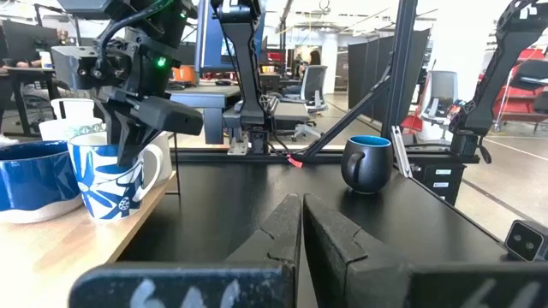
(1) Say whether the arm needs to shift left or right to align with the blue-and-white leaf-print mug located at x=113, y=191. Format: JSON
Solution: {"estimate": "left"}
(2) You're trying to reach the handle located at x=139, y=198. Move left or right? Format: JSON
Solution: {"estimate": "left"}
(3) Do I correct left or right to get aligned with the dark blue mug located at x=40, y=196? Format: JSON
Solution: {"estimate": "left"}
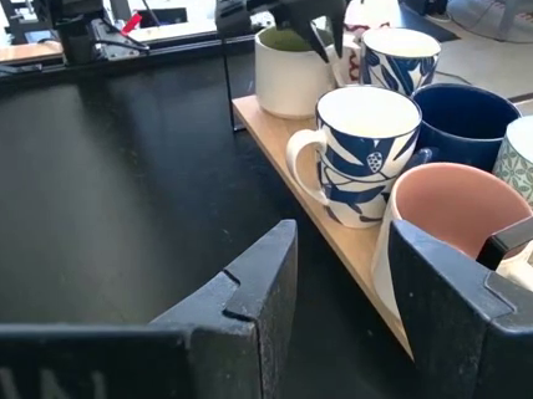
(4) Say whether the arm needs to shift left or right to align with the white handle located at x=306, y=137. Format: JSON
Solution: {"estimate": "left"}
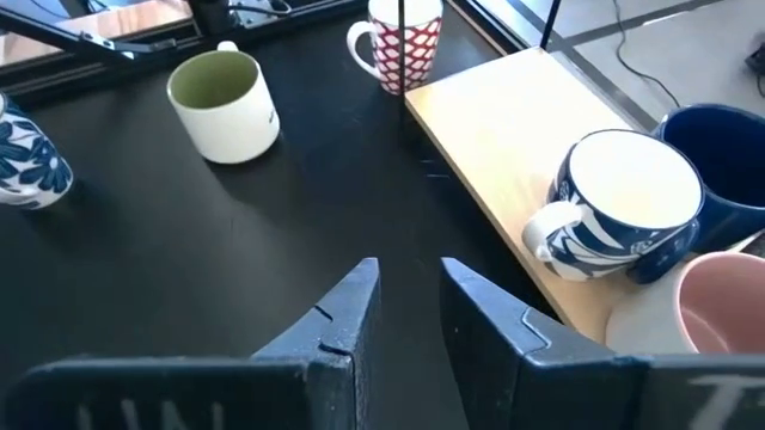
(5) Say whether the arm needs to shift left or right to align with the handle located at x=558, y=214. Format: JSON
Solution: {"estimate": "right"}
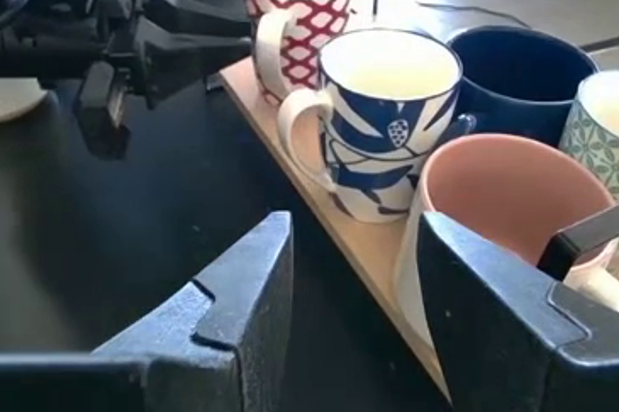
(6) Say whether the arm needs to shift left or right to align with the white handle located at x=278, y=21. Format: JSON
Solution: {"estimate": "left"}
